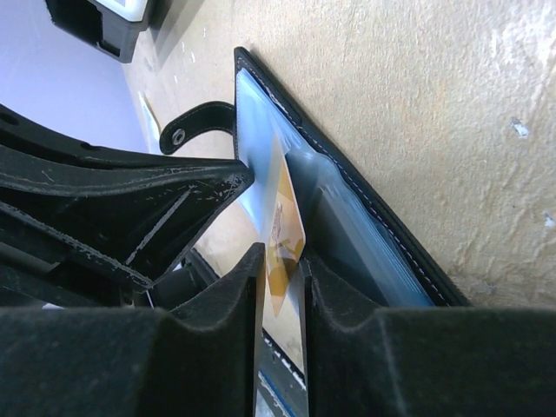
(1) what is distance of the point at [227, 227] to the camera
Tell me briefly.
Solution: The point at [227, 227] is at a depth of 0.312 meters.
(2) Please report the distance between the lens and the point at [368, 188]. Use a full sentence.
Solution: In camera coordinates, the point at [368, 188] has a depth of 0.112 meters.
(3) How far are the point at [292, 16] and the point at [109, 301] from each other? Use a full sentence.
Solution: Between the point at [292, 16] and the point at [109, 301], the distance is 0.151 meters.
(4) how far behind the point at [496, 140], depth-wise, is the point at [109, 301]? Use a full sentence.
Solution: The depth offset of the point at [109, 301] relative to the point at [496, 140] is 0.093 meters.
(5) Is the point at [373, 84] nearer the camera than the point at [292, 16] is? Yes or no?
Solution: yes
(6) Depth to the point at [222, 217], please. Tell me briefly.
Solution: The point at [222, 217] is at a depth of 0.314 meters.
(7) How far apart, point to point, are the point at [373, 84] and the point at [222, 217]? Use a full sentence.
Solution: The estimated distance from the point at [222, 217] to the point at [373, 84] is 0.234 meters.
